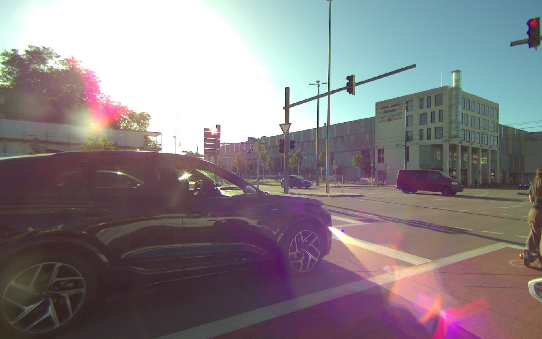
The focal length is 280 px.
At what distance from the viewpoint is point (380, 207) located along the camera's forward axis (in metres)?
11.4

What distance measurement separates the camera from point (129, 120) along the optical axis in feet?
206

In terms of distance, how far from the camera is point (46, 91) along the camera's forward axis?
44821 mm

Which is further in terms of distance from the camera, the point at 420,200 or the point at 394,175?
the point at 394,175

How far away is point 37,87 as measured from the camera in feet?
145

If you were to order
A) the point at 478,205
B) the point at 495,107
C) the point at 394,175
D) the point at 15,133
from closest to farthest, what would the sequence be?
the point at 478,205 → the point at 394,175 → the point at 15,133 → the point at 495,107

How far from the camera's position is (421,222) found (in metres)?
8.27

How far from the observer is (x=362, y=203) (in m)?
12.9

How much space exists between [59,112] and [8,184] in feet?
180

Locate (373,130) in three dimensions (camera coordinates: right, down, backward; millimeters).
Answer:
(26893, -10616, -74790)

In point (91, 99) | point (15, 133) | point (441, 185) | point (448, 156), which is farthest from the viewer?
point (448, 156)

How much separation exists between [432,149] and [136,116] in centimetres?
6812

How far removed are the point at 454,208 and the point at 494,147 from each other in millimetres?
80536

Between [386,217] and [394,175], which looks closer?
[386,217]

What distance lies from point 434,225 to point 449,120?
207ft

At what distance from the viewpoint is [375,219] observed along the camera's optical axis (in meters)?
8.53

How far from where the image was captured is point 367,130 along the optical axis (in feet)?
249

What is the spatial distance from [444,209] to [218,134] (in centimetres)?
2639

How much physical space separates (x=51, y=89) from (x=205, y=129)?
1282 inches

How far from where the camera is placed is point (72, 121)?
1846 inches

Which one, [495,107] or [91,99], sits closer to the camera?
[91,99]

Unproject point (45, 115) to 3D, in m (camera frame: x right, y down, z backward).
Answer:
(-36.09, -8.58, -44.16)

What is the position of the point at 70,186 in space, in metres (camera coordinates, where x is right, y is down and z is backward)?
(-1.91, 0.14, -2.62)
